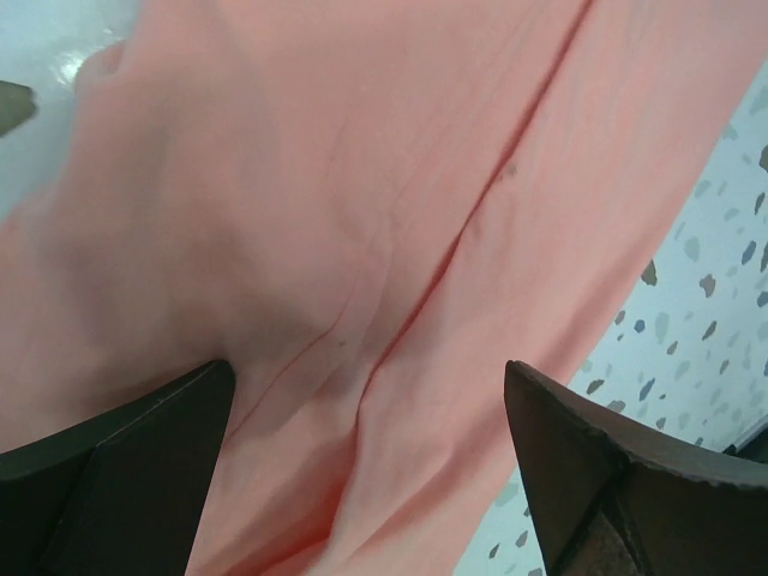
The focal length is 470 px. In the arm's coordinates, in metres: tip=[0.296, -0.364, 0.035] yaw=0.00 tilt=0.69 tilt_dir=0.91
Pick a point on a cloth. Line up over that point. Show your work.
Cloth: pixel (360, 216)
Spot straight below the gripper: (343, 346)
Gap right in the image ≈ 0.006 m
Gap up in the image ≈ 0.045 m
Image right, in the arm's axes = (cos(yaw), sin(yaw)) = (cos(0.00), sin(0.00)) = (1.000, 0.000)
Image up, in the arm's axes = (-sin(yaw), cos(yaw)) = (0.000, 1.000)
Move = gap right · image right + gap up · image up = 0.006 · (1.000, 0.000) + 0.045 · (0.000, 1.000) = (0.006, 0.045) m
Target = tip + move = (0.296, -0.364) + (0.006, 0.045) = (0.302, -0.319) m
Distance to move = √(0.006² + 0.045²) = 0.045 m
Lined up before moving (within 0.02 m)? 0.045 ≥ 0.02, so no
